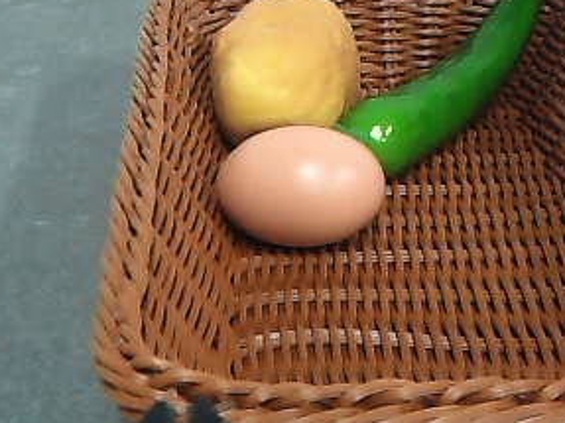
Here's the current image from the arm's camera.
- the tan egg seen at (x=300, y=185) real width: 59 millimeters
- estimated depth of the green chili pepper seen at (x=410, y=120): 349 millimeters
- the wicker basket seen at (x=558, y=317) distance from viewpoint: 291 millimeters
